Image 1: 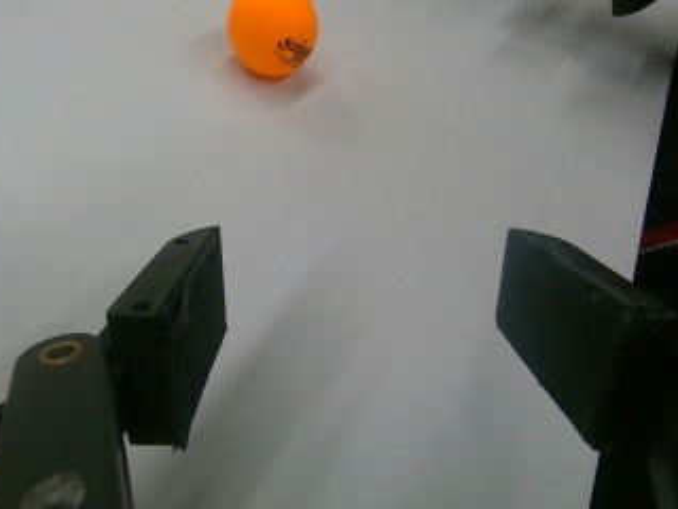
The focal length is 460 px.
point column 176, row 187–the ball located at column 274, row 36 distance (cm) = 8
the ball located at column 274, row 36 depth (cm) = 19
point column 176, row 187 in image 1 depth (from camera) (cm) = 17
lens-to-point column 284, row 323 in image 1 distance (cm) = 15
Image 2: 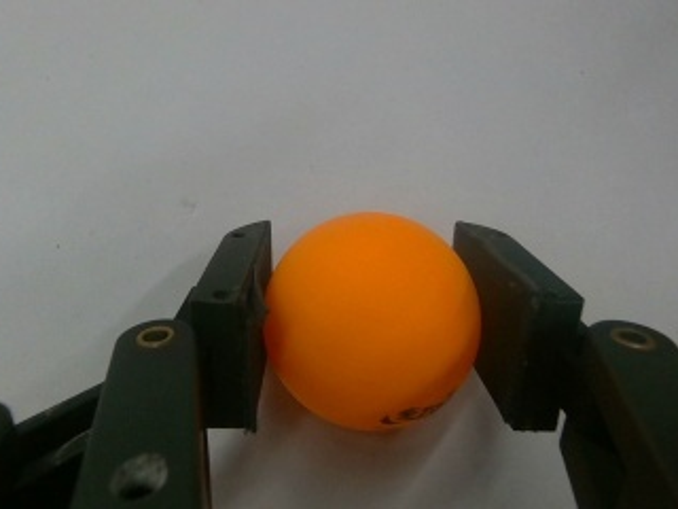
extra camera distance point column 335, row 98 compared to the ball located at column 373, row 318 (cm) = 8
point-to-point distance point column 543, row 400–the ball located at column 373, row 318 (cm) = 3
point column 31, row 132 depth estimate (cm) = 13
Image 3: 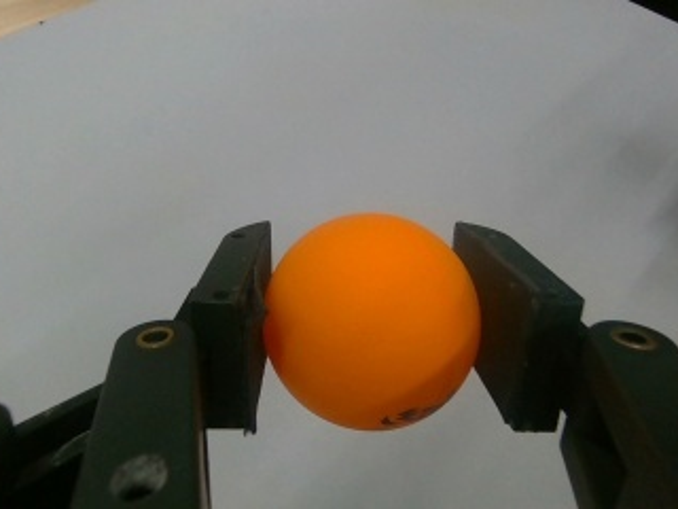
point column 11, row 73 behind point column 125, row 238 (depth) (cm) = 5
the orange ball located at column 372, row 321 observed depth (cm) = 8
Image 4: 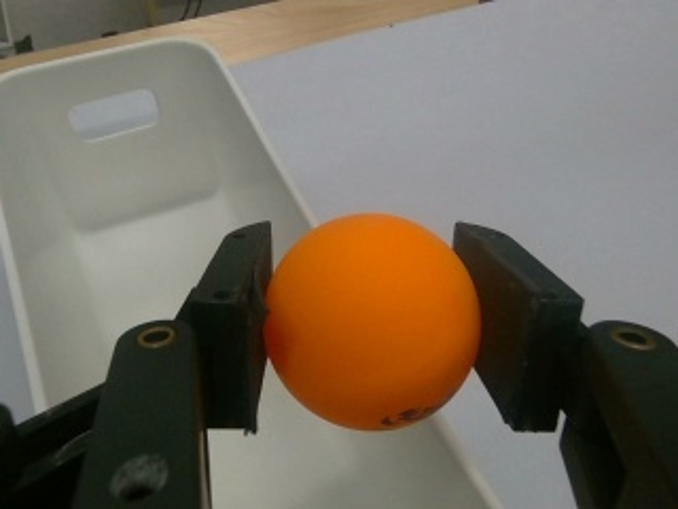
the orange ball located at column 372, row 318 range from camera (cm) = 8
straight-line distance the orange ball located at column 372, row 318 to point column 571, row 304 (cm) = 3
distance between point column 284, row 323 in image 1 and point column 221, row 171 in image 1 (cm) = 7
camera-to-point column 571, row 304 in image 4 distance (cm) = 8
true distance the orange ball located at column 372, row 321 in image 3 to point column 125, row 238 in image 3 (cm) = 19
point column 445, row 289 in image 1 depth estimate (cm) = 17
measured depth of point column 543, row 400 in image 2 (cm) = 8
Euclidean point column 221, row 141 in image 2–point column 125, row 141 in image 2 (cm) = 3
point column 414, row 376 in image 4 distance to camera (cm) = 8
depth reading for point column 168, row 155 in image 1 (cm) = 17
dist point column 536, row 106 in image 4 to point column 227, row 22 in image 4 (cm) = 28
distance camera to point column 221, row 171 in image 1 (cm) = 18
